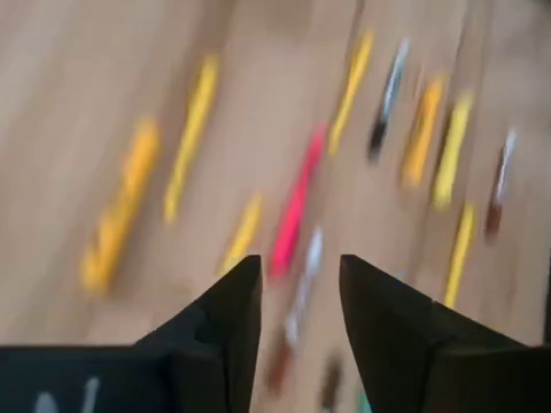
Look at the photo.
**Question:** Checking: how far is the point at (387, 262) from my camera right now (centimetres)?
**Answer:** 35.4cm

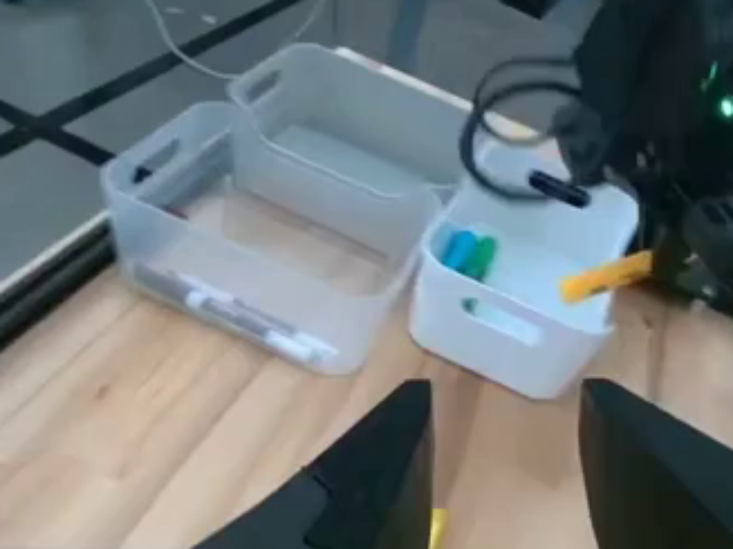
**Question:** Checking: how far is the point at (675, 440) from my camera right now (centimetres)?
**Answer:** 7.8cm

